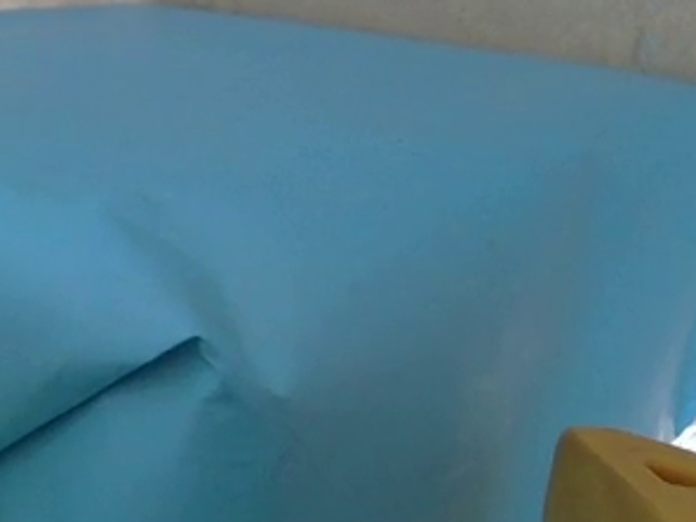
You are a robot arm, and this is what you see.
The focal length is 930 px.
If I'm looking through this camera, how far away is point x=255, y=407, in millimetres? Depth: 75 mm.
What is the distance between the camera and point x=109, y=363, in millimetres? 76 mm from the camera.
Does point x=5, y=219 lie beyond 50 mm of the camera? Yes.
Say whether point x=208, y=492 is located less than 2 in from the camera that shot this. No.
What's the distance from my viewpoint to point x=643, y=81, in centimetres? Close to 17.6 cm.
